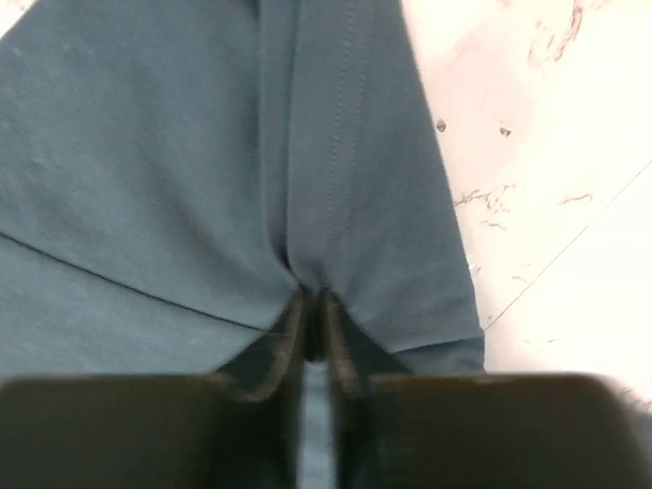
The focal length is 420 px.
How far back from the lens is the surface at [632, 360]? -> About 0.187 m.
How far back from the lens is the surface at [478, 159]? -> About 0.146 m.
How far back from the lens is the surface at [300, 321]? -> About 0.116 m.
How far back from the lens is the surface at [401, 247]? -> About 0.146 m.
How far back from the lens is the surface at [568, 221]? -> About 0.158 m.
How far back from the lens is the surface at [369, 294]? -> About 0.149 m.
